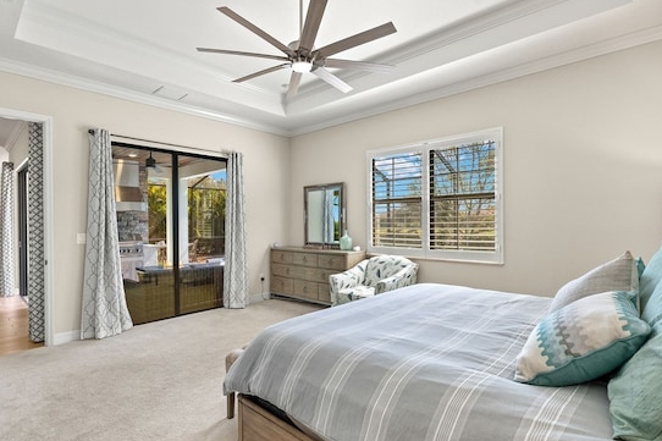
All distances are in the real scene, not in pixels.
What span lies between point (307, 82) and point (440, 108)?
5.98ft

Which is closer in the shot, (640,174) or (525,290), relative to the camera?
(640,174)

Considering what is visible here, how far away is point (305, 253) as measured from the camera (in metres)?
5.45

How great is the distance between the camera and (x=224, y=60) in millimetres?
4210

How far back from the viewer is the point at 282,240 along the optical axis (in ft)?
20.7

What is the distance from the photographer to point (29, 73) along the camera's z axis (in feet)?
12.0

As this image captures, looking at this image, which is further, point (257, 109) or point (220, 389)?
point (257, 109)

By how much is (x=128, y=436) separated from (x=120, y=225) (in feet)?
9.84

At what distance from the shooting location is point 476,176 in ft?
13.9

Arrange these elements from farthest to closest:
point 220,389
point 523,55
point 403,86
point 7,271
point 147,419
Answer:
point 7,271, point 403,86, point 523,55, point 220,389, point 147,419

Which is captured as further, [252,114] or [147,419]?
[252,114]

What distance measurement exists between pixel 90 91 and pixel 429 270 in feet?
15.2

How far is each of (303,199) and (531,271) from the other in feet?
11.9

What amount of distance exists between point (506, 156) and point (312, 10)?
2730 mm

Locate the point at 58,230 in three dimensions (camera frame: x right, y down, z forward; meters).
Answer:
(-3.04, 0.11, 3.86)

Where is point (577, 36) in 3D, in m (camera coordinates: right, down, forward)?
(2.19, -1.64, 3.25)

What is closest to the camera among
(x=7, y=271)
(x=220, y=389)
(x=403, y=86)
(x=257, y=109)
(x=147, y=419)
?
(x=147, y=419)

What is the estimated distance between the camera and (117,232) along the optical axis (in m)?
4.29

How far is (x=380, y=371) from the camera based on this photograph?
53.0 inches

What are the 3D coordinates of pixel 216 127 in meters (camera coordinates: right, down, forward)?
(-1.73, -1.40, 5.34)

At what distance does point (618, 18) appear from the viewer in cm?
300

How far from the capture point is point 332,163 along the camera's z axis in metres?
5.70

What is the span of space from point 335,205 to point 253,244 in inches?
59.1
